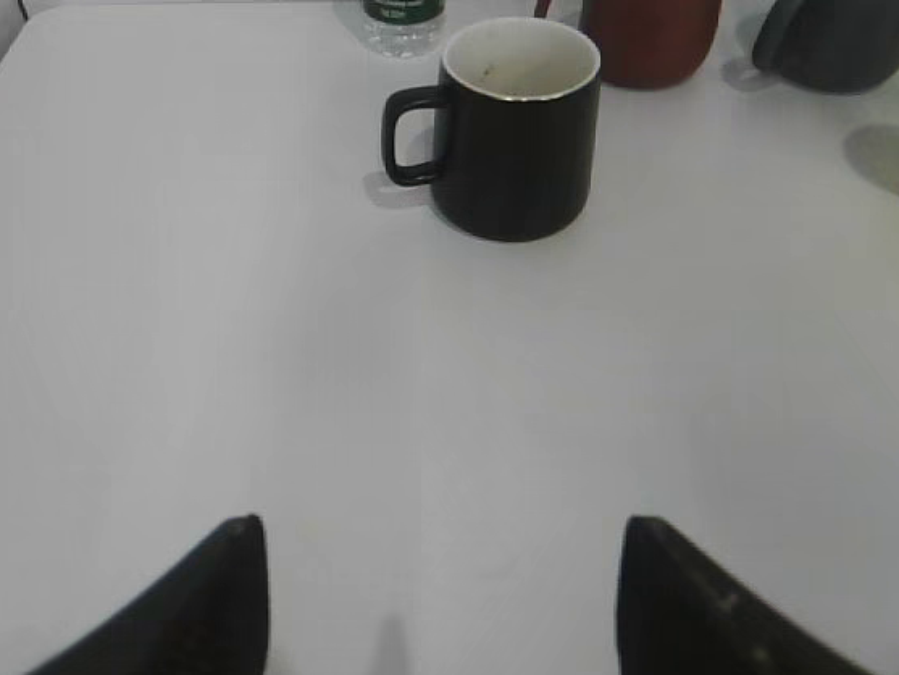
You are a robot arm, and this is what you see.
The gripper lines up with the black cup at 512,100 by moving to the right.
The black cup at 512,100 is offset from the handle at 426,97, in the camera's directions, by 0.040 m to the right, 0.010 m down and 0.026 m back.
